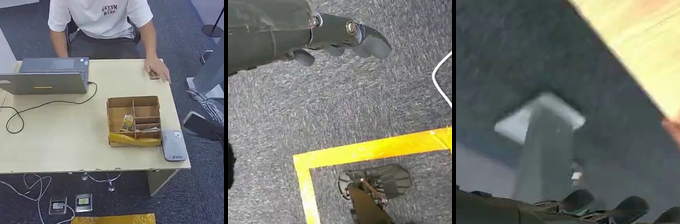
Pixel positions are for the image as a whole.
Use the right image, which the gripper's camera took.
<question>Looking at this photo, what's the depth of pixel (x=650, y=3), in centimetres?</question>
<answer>33.4 centimetres</answer>
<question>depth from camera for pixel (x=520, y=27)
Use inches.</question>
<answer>49.0 inches</answer>
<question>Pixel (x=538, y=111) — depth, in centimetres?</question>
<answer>154.1 centimetres</answer>
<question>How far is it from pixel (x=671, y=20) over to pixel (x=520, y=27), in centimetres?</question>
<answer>95.4 centimetres</answer>
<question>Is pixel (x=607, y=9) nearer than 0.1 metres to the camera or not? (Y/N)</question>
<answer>N</answer>
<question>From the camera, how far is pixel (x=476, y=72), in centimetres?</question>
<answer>138.8 centimetres</answer>
